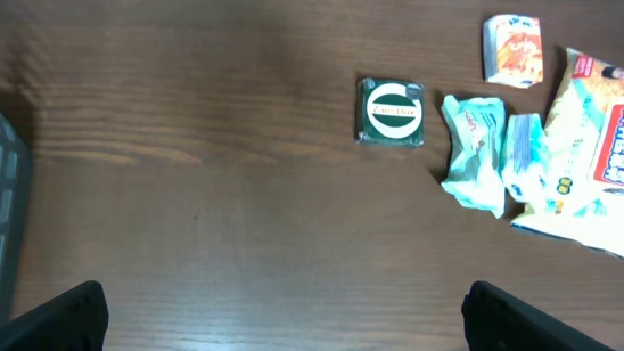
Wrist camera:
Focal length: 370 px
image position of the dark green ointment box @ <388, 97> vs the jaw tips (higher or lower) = higher
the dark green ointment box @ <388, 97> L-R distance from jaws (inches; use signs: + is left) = -4
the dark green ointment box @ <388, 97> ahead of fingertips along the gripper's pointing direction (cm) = 30
